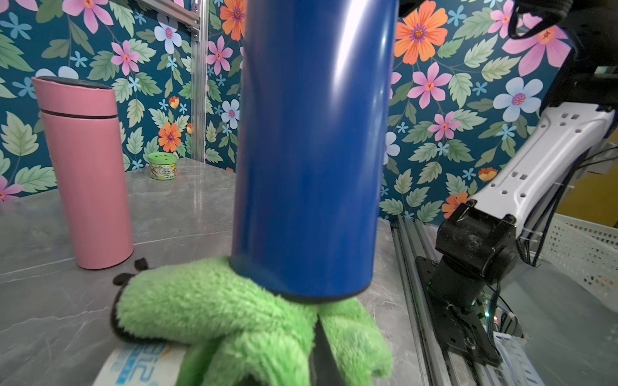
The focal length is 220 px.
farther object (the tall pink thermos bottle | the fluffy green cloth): the tall pink thermos bottle
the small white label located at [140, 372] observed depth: 7 centimetres
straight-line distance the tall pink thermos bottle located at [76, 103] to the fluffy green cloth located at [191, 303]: 28 centimetres
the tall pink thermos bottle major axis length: 22 centimetres
